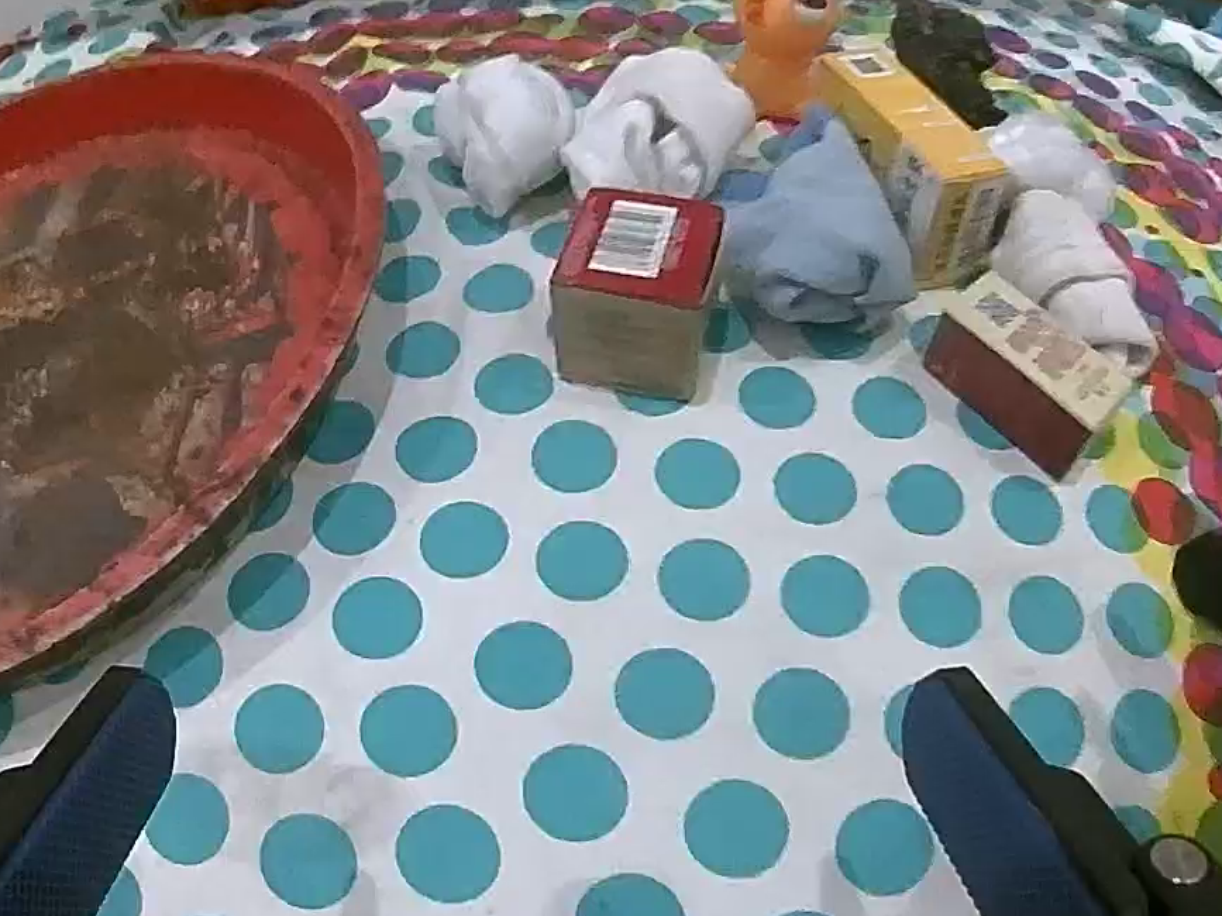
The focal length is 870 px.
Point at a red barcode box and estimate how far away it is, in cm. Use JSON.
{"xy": [630, 291], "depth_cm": 23.4}
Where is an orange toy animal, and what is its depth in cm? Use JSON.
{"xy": [788, 4], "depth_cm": 31.1}
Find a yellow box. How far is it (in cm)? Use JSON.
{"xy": [945, 182], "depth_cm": 25.1}
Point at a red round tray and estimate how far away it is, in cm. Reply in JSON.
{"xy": [35, 361], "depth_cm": 29.8}
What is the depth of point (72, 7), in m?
0.477
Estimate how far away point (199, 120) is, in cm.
38.0
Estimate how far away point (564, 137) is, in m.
0.302
